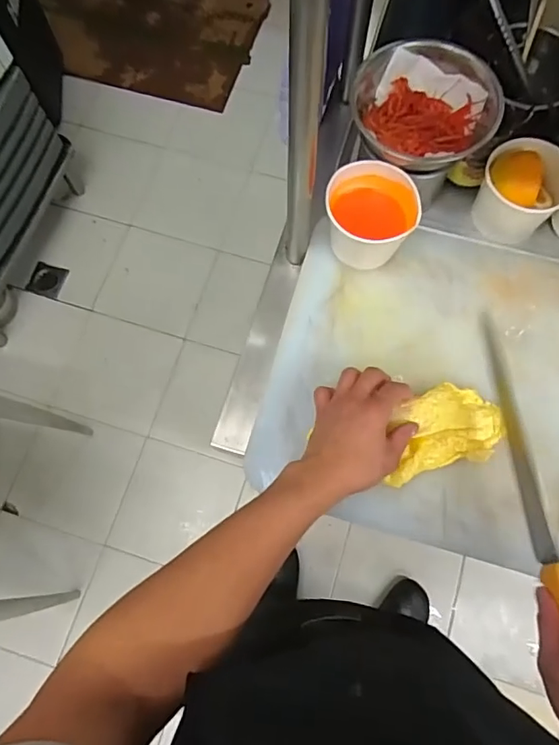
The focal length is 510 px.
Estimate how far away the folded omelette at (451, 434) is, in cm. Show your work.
Endpoints: (385, 477), (502, 439)
True size: about 12.5 cm
Apparent size = sqrt((502 - 385)^2 + (477 - 439)^2) = 123 px
Distance = focal length * true size / apparent size = 510 * 12.5 / 123 = 51.8 cm
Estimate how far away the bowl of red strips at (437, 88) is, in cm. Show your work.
Endpoints: (351, 106), (504, 106)
True size: about 16.0 cm
Apparent size = 504 - 351 = 153 px
Distance = focal length * true size / apparent size = 510 * 16.0 / 153 = 53.3 cm
